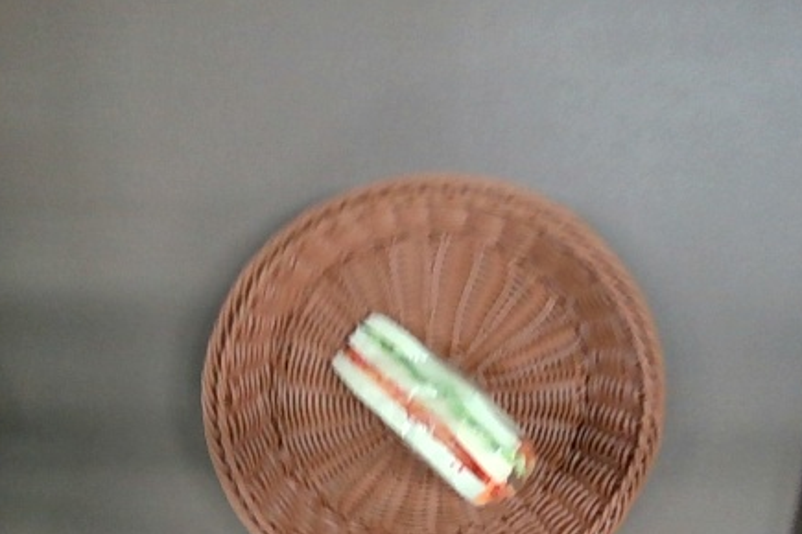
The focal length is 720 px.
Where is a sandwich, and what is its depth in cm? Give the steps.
Pixel: (430, 406)
Endpoints: (405, 441), (465, 378)
Span in pixels = sqrt((465 - 405)**2 + (441 - 378)**2) = 87 px
Actual span ~ 5.1 cm
Depth = focal length * actual span / span in pixels = 720 * 5.1 / 87 = 42.2 cm
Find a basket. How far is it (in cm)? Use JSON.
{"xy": [318, 477], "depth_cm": 51.5}
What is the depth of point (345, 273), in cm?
47.7
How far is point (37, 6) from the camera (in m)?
0.451
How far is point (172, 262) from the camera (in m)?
0.491
